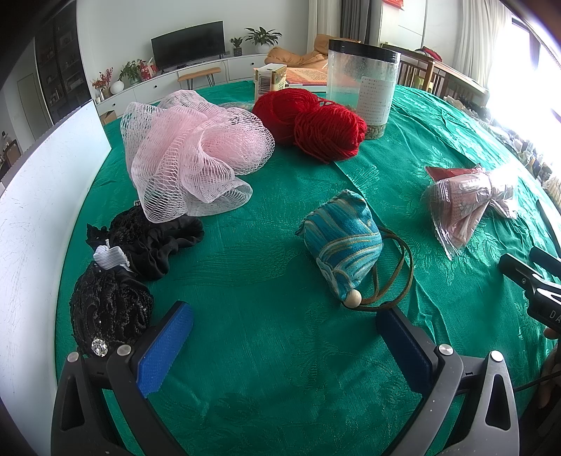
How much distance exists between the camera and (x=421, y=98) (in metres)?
0.42

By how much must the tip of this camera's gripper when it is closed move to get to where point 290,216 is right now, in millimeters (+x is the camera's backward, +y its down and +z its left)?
(-19, -52, -5)

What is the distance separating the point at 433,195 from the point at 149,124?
0.19 meters

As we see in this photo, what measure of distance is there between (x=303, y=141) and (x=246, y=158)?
0.226 feet

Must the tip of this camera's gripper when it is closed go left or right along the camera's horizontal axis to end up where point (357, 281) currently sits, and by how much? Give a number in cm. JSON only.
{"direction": "right", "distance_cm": 3.7}

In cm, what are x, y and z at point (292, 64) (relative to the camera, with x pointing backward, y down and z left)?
(-141.1, -155.2, -7.6)

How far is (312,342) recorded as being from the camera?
10.1 centimetres

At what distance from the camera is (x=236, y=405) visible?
8.1 cm

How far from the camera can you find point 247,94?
331 mm

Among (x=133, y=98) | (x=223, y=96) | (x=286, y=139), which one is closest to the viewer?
(x=286, y=139)

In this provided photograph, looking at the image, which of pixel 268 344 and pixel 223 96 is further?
pixel 223 96

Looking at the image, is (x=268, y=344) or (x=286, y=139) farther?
(x=286, y=139)

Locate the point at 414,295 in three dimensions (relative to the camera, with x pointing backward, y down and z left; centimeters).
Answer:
(-11.3, 3.3, -8.1)

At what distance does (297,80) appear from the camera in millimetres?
321

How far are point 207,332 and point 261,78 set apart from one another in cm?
25.2

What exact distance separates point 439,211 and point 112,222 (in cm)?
23.4

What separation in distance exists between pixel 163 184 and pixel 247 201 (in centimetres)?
6.9

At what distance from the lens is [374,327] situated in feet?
0.34

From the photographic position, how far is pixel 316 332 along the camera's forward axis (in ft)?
0.34

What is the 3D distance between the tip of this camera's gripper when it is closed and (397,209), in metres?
0.11

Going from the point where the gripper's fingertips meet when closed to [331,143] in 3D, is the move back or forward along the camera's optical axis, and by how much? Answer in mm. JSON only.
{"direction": "forward", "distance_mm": 33}

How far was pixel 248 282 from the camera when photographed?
121mm

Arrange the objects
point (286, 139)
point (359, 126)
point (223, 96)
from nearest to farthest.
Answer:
1. point (359, 126)
2. point (286, 139)
3. point (223, 96)

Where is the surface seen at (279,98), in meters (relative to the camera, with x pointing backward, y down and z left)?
(-0.164, -0.129, 0.004)

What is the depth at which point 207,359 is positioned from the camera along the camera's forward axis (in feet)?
0.31

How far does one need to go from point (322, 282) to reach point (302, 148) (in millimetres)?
115

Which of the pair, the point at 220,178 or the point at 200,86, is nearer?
the point at 220,178
